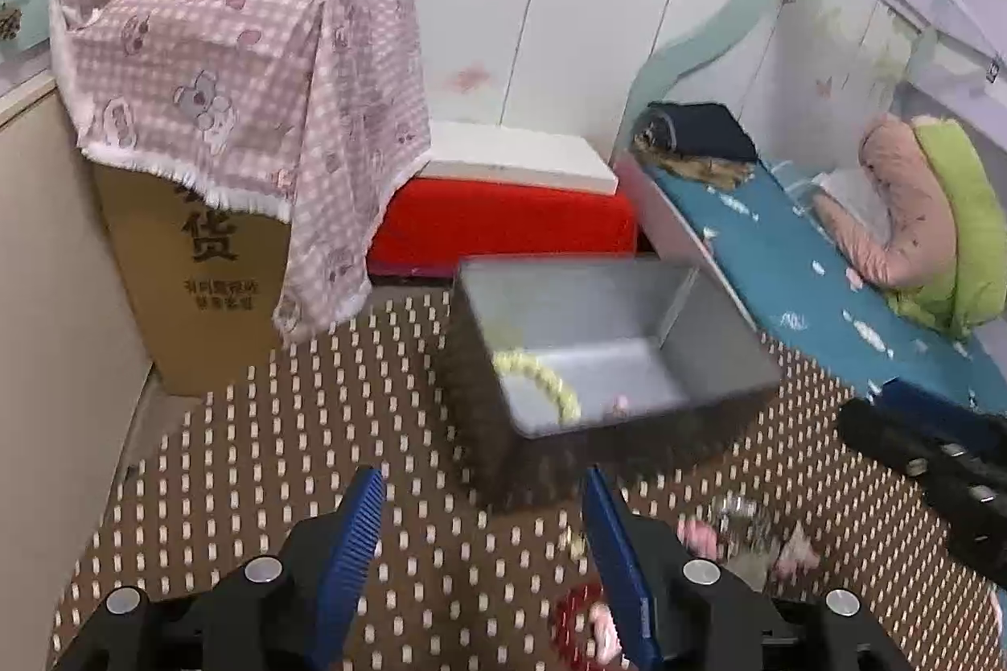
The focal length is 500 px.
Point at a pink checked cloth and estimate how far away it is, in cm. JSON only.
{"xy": [263, 83], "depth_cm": 52.9}
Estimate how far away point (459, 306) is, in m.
0.217
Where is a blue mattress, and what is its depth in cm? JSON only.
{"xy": [781, 264], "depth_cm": 104.5}
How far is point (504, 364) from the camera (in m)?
0.266
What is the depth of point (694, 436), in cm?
21.1
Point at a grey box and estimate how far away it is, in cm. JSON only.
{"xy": [651, 333], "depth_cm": 30.2}
